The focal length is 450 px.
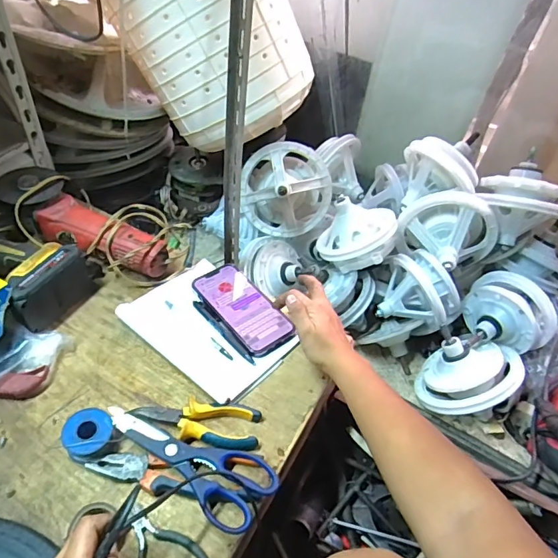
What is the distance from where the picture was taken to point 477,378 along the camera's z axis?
0.726m

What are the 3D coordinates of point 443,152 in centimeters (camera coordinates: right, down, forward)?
(28.1, -21.5, 78.0)

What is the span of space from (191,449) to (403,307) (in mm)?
442

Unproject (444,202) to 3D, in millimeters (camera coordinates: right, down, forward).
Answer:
(279, -129, 771)

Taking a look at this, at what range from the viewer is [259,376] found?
0.599 m

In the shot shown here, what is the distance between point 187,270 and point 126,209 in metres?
0.132

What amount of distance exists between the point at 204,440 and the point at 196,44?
0.573 metres

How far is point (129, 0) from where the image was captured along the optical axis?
68.1 cm

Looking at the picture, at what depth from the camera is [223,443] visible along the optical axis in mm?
526

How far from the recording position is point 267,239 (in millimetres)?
843

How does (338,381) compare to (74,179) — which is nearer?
(338,381)

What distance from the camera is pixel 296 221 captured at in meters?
0.846

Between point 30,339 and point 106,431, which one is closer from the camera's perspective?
point 106,431

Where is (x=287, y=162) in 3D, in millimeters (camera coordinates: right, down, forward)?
(16, -219, 857)

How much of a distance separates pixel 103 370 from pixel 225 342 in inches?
6.42

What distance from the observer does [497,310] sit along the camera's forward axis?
0.742 meters

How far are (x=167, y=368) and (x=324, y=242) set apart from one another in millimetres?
367

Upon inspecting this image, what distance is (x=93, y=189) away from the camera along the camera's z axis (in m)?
0.941

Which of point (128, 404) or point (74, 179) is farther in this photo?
point (74, 179)

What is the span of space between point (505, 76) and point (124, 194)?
0.933m

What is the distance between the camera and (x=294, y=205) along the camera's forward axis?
0.837m

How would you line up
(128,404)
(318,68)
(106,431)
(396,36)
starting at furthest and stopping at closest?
(396,36), (318,68), (128,404), (106,431)

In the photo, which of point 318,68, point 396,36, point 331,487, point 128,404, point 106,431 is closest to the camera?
point 106,431
